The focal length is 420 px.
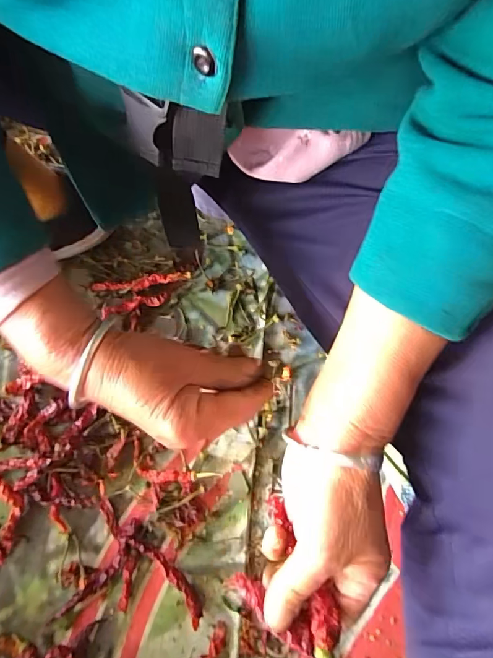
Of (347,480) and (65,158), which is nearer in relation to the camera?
(347,480)

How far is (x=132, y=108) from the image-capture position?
261mm

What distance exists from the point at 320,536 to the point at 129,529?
0.225 meters

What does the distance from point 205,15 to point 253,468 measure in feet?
1.179

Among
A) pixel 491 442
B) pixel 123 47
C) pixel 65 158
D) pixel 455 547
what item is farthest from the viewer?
pixel 65 158

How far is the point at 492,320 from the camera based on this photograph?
0.785ft

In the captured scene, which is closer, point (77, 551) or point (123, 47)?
point (123, 47)

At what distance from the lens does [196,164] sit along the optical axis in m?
0.274

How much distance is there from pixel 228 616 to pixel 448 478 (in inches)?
9.45

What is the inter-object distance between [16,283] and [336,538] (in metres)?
0.227

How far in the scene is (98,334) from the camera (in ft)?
0.837

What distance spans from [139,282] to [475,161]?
367 mm

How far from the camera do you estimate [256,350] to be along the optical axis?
0.466 meters

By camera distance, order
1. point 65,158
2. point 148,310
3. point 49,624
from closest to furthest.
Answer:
1. point 65,158
2. point 49,624
3. point 148,310

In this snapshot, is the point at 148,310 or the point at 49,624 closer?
the point at 49,624

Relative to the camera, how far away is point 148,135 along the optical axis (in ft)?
0.879

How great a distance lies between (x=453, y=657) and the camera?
240 mm

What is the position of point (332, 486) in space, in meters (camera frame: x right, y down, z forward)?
(0.047, 0.086, 0.231)

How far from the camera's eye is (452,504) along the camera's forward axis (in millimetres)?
234

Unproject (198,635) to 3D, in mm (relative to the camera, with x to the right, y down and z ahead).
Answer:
(-40, 255, 359)

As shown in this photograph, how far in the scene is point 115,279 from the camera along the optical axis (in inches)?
20.00

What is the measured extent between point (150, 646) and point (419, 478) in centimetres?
27.5

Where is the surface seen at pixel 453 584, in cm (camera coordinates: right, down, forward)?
(12.0, 14.8, 24.2)
